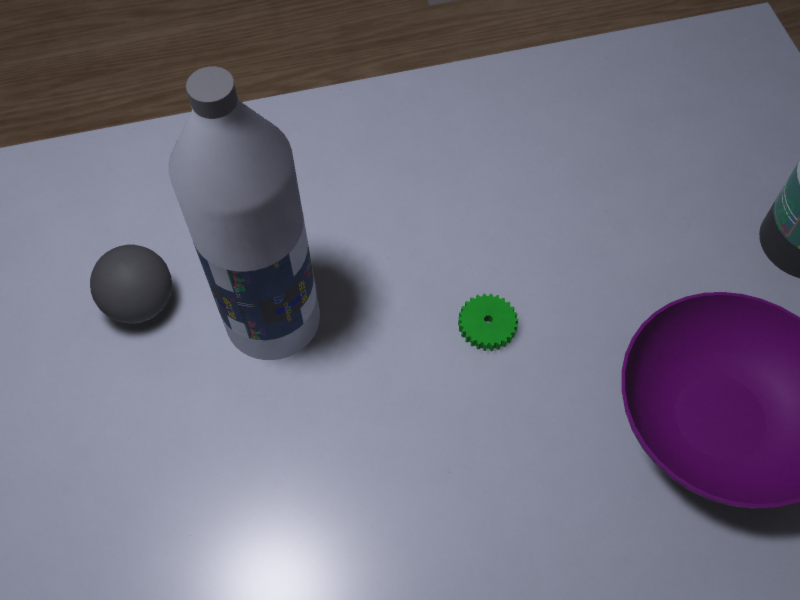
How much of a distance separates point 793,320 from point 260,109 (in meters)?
0.567

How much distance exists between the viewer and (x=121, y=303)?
79.3cm

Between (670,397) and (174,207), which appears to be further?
(174,207)

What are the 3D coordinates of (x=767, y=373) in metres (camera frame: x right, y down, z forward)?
(0.325, 0.065, 0.804)

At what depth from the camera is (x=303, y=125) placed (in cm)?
96.0

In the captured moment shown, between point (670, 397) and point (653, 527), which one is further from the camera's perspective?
point (670, 397)

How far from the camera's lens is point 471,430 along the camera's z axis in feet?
2.595

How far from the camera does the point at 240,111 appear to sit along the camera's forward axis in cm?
59.6

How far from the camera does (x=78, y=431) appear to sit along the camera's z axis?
2.600 feet

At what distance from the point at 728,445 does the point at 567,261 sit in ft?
0.732

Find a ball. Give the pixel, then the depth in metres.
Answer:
(130, 284), 0.790 metres

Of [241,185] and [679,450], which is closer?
[241,185]

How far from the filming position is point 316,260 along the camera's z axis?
87.7cm

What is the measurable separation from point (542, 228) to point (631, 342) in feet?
0.565

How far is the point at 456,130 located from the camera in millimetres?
956

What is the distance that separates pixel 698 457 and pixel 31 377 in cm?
59.0

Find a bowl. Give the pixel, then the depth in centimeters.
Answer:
[719, 397], 80.0 centimeters

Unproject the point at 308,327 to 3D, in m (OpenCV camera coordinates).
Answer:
(-0.082, 0.025, 0.813)

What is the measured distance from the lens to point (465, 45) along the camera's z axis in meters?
1.916
